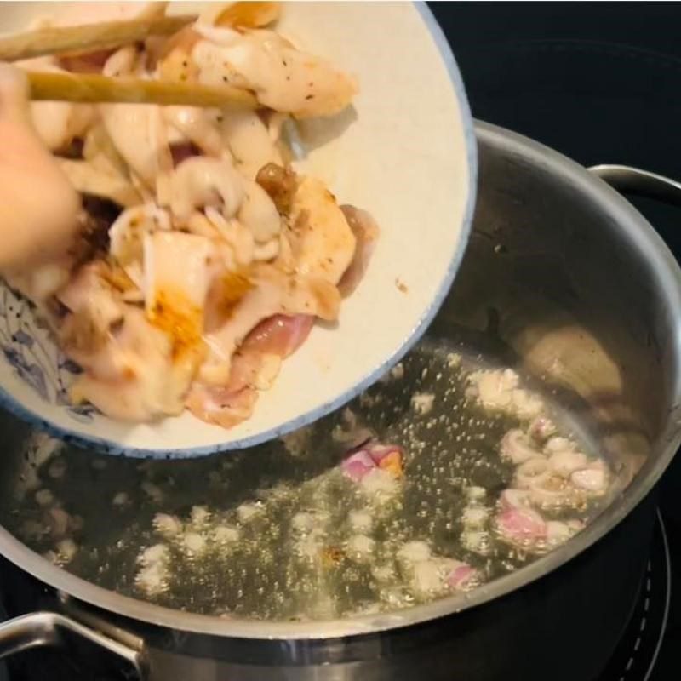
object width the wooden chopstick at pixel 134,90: 0.9 cm
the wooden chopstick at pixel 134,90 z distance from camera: 63.7 cm
